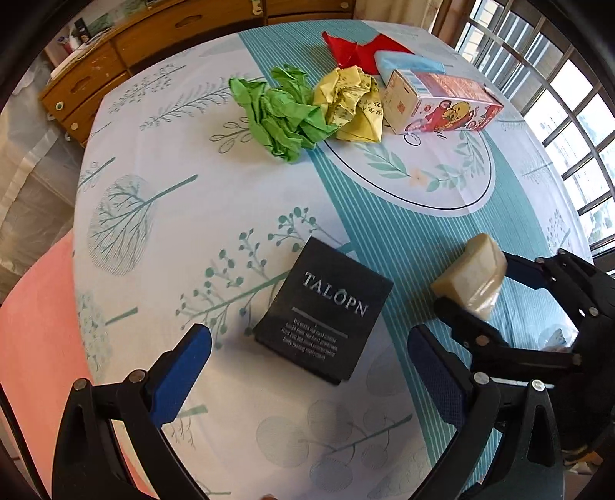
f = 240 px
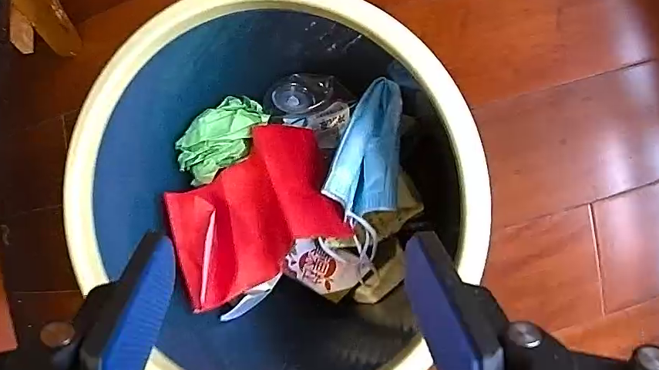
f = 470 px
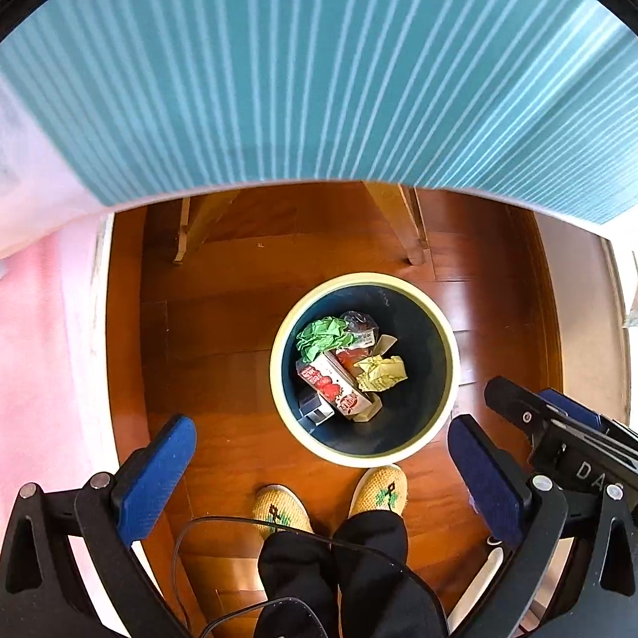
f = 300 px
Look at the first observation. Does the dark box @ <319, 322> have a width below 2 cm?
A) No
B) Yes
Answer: A
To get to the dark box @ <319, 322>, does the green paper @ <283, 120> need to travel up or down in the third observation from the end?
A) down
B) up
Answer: A
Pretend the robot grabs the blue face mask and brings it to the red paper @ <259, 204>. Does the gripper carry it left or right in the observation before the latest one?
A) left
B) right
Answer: A
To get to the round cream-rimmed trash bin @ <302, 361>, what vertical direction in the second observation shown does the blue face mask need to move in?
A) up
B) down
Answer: B
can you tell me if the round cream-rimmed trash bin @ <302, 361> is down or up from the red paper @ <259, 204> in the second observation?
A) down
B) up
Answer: A
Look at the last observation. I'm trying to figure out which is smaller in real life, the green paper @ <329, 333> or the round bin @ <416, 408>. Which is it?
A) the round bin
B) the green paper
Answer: B
